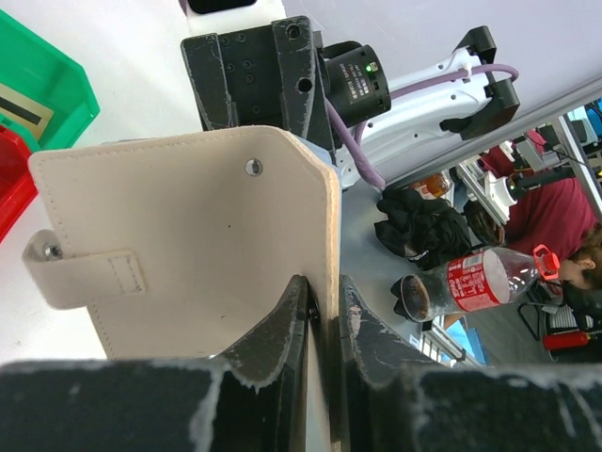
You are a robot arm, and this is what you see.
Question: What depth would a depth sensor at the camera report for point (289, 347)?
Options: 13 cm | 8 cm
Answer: 8 cm

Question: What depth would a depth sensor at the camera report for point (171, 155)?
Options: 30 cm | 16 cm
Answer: 16 cm

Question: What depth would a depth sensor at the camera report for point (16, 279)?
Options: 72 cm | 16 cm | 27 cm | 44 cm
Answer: 44 cm

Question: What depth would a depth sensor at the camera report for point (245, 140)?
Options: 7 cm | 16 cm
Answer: 16 cm

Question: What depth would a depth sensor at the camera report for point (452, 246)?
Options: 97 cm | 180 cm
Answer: 97 cm

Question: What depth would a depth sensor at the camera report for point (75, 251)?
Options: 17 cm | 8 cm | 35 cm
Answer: 17 cm

